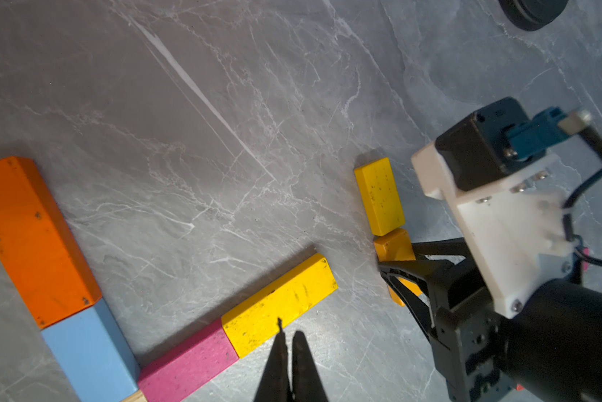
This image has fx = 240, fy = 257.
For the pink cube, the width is 0.032 meters.
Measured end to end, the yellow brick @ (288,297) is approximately 0.090 meters.
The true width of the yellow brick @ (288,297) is 0.032 meters.
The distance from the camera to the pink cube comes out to 0.167 meters.
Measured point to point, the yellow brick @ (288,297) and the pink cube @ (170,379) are 0.095 meters apart.
